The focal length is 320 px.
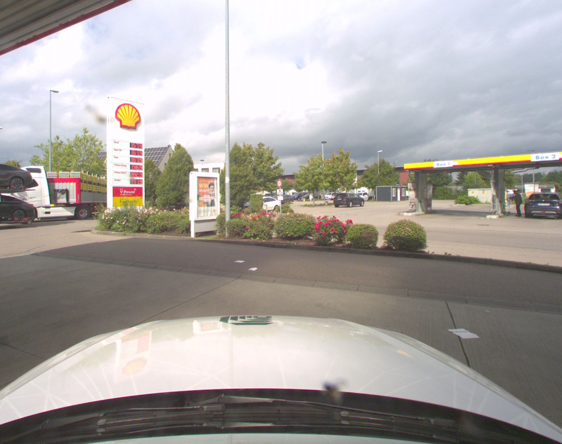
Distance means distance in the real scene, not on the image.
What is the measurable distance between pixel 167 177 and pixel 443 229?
25533mm

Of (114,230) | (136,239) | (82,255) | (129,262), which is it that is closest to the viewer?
(129,262)

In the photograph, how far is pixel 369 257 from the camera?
843cm

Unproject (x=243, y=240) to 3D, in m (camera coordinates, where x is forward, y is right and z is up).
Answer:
(10.71, -1.31, -0.62)

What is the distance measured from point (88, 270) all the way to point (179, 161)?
87.2 ft

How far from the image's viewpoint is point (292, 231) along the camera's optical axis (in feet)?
34.2

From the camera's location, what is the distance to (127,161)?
1655 centimetres

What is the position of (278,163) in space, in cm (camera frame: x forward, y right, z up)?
(3247, -36, 596)

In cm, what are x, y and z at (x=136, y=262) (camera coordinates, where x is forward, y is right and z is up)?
(771, -363, -101)

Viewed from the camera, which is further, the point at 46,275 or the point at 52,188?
the point at 52,188

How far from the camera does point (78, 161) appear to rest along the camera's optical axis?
55.7 m

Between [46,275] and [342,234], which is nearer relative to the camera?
[46,275]

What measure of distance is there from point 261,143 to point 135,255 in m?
26.0

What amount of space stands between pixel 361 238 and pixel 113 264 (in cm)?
658

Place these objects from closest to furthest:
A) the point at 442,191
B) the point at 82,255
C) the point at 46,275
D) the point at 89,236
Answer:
1. the point at 46,275
2. the point at 82,255
3. the point at 89,236
4. the point at 442,191

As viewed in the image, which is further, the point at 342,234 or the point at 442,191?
the point at 442,191

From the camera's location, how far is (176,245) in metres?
10.4

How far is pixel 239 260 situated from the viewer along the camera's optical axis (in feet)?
26.1

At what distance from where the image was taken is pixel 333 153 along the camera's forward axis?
140 feet

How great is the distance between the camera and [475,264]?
7.65 meters

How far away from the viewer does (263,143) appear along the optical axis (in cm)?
3301

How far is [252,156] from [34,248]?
893 inches

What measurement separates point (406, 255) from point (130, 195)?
1433 centimetres
